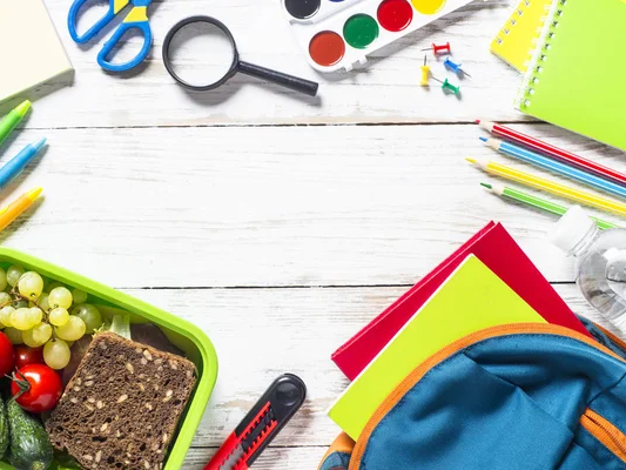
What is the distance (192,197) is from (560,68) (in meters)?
0.41

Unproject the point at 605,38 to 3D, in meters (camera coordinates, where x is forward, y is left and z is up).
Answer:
(0.73, -0.30, 0.20)

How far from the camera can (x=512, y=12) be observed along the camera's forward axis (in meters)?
0.75

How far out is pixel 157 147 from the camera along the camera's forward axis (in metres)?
0.76

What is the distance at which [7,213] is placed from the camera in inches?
28.7

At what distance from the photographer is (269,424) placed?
707 mm

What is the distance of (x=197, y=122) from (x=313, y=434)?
1.15 feet

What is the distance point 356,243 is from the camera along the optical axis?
75 centimetres

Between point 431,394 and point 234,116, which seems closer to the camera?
point 431,394

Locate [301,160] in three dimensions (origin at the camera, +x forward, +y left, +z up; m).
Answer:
(0.76, 0.01, 0.08)

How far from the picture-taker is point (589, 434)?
657 mm

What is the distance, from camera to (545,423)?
2.13 ft

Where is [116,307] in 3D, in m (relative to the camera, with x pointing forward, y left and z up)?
(0.68, 0.19, -0.07)

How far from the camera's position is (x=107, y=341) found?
2.12ft

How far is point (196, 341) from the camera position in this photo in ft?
2.12

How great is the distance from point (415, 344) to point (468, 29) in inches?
13.5

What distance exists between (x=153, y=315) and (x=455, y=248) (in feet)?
1.06

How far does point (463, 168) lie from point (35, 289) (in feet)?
1.47

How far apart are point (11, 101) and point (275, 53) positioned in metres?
0.29
